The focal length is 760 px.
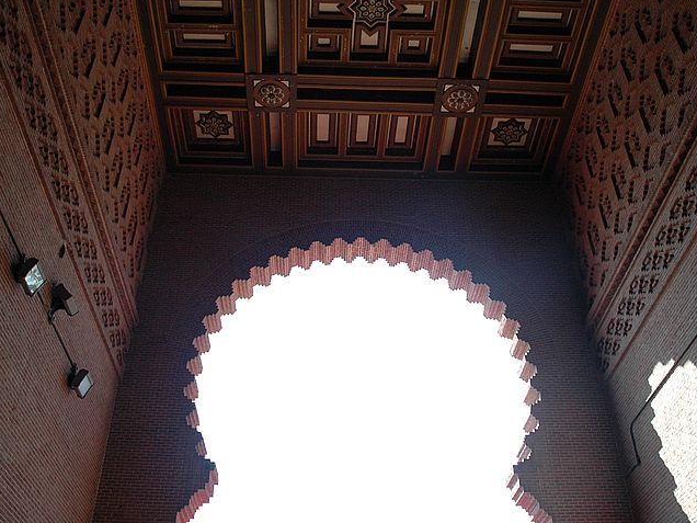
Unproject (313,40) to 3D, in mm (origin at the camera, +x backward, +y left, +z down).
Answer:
(-7748, 352, -2258)

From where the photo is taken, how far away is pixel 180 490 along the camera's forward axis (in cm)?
667

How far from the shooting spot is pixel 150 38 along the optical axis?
7.55 m

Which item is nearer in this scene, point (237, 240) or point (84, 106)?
point (84, 106)

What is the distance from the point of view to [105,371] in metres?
6.79

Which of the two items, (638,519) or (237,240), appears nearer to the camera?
(638,519)

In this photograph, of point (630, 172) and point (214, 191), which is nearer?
point (630, 172)

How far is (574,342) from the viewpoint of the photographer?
779 cm

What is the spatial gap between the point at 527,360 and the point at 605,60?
3.08 m

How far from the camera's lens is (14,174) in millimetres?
4859

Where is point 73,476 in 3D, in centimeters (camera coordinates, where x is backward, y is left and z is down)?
(-601, 216, 169)

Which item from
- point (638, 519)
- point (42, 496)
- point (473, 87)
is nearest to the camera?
point (42, 496)

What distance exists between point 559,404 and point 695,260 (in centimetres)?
217

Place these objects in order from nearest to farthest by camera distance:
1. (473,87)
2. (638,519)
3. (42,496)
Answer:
(42,496)
(638,519)
(473,87)

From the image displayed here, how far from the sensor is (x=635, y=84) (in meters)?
6.99

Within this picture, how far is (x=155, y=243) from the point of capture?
8.27 meters

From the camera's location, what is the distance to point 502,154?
886 centimetres

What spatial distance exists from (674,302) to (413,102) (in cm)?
348

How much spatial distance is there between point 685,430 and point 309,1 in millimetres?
5005

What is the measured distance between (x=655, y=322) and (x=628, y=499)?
1639 millimetres

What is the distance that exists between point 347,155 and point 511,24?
7.64ft

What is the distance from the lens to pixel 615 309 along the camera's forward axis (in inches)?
285

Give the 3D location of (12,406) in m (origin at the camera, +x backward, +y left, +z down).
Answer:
(-4.82, 2.12, 0.91)
